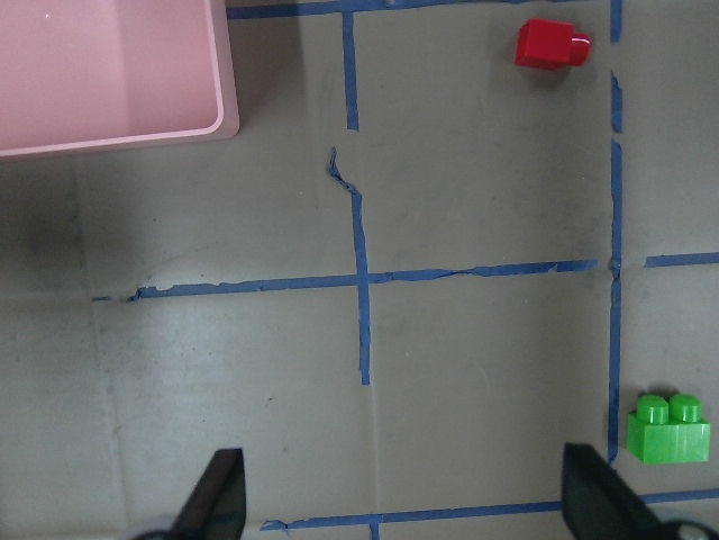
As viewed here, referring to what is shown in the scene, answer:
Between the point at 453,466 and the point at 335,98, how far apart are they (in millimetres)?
366

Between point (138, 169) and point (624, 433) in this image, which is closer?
point (138, 169)

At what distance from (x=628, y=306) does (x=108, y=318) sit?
19.17 inches

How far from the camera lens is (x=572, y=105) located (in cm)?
46.3

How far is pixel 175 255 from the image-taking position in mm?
475

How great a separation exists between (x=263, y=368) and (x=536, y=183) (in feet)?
1.000

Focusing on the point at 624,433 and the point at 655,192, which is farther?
the point at 624,433

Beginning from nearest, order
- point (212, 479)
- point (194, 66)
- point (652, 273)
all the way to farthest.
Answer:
point (212, 479), point (194, 66), point (652, 273)

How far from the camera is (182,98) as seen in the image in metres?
0.452

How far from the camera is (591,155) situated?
47.0cm

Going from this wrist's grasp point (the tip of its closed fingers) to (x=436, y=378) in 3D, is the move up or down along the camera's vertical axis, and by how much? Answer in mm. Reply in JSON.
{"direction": "down", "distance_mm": 44}

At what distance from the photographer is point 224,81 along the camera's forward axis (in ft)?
1.264

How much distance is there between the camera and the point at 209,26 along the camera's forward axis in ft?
1.148

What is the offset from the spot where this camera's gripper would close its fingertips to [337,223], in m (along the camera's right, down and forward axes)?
(-0.034, -0.102, 0.314)

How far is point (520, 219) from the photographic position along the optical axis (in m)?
0.477

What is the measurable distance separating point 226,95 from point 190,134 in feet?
0.142

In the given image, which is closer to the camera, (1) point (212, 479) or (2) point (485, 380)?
(1) point (212, 479)

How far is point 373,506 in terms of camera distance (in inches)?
20.36

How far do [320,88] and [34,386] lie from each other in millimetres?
385

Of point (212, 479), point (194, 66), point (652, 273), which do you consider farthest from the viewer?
point (652, 273)

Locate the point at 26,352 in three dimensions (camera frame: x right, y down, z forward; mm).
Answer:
(-313, 76, 485)

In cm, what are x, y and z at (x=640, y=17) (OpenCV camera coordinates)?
(24.4, -22.2, 45.3)

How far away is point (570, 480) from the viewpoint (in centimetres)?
14.0

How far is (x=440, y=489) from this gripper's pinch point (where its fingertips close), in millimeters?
395

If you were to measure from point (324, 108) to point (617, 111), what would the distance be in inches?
10.29

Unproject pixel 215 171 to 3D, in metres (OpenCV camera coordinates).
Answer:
(-0.130, -0.089, 0.464)

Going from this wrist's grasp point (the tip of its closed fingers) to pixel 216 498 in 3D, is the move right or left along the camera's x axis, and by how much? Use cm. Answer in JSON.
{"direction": "left", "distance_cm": 4.5}
